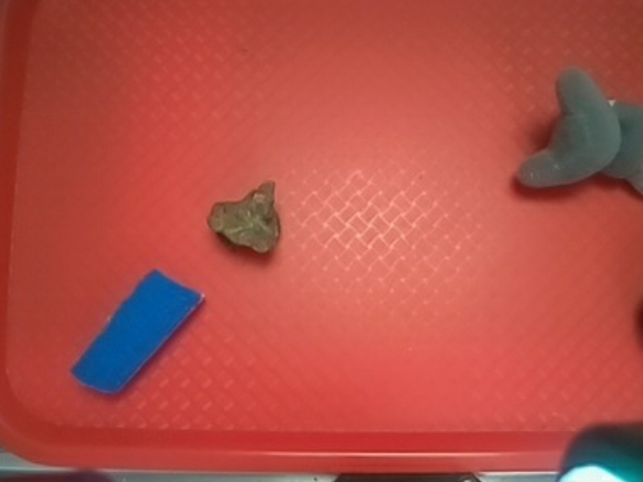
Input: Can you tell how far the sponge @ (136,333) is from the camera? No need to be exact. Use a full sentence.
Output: The distance between the camera and the sponge @ (136,333) comes out to 0.29 metres.
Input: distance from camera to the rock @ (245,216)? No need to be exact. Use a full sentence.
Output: From the viewpoint of this photo, the rock @ (245,216) is 0.28 metres away.
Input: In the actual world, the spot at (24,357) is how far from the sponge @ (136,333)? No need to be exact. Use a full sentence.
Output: From the spot at (24,357) to the sponge @ (136,333) it is 0.07 metres.
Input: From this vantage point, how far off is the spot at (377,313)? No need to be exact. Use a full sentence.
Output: The spot at (377,313) lies at roughly 0.29 metres from the camera.
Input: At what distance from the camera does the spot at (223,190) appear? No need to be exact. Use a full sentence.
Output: The camera is separated from the spot at (223,190) by 0.31 metres.
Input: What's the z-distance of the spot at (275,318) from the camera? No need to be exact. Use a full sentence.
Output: In camera coordinates, the spot at (275,318) has a depth of 0.29 metres.
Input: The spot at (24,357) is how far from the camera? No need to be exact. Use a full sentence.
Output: In camera coordinates, the spot at (24,357) has a depth of 0.30 metres.
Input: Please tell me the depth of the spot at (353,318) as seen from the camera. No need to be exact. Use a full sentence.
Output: The spot at (353,318) appears at a camera distance of 0.29 metres.
